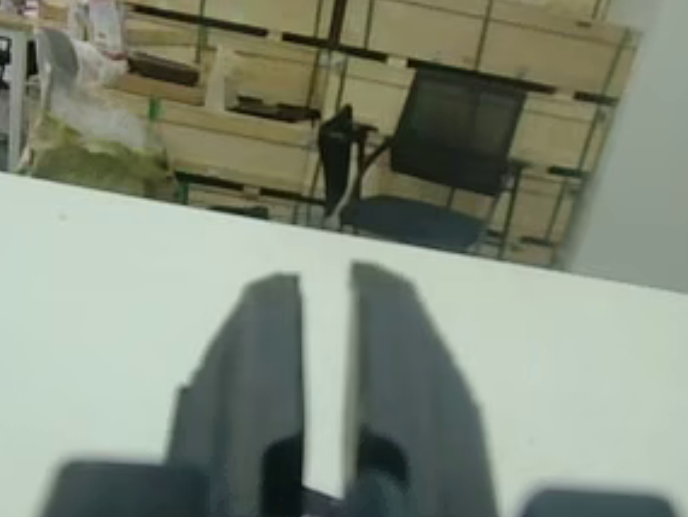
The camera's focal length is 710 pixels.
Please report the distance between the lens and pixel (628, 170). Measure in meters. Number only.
2.64

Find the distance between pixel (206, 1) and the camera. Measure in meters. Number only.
2.80

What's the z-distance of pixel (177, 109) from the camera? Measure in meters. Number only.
2.67

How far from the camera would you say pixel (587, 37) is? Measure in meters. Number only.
2.73

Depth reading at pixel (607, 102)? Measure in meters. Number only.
2.77

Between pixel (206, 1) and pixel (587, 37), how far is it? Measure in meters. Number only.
1.41

